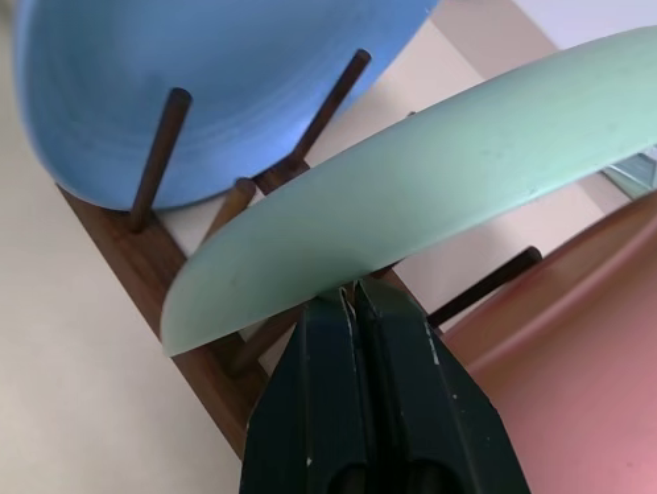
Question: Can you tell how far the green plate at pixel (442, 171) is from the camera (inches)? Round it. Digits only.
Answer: 3

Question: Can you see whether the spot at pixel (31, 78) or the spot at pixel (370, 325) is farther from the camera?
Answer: spot at pixel (31, 78)

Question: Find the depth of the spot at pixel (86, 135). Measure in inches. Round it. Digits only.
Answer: 7

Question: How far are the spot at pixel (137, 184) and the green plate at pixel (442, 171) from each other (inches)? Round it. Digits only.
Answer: 6

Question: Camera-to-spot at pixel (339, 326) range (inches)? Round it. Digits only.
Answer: 3

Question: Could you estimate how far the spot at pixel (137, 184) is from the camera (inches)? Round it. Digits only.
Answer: 8

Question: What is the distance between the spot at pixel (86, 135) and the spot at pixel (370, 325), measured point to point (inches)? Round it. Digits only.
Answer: 5

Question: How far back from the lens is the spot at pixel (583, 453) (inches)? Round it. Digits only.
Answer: 4

